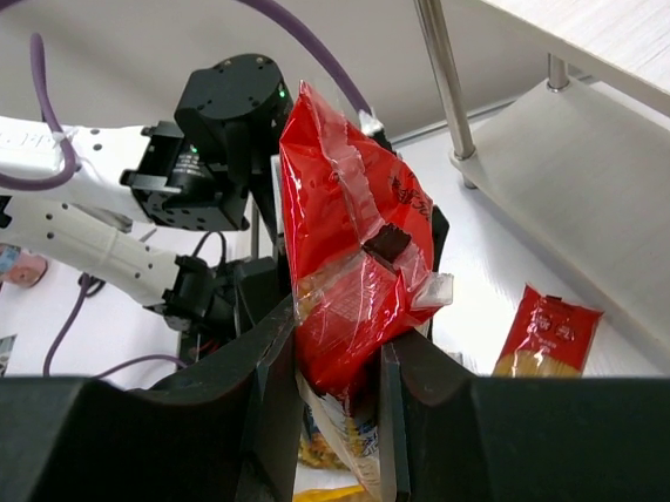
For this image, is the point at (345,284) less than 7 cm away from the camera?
No
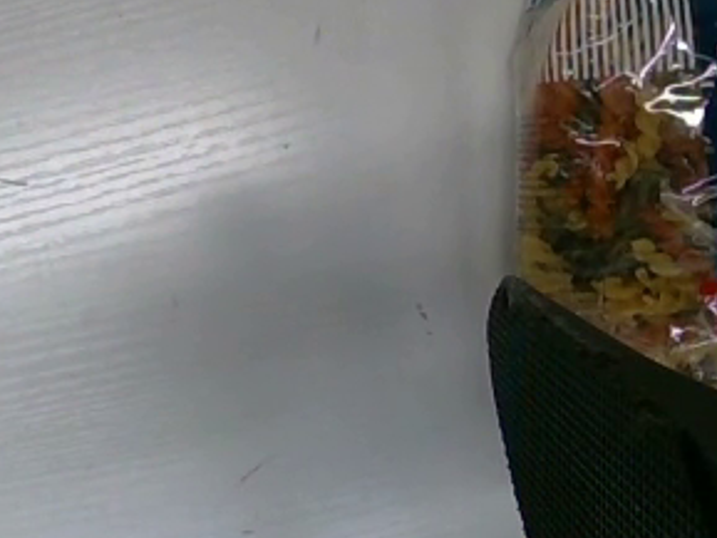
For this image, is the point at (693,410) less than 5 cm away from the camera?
No
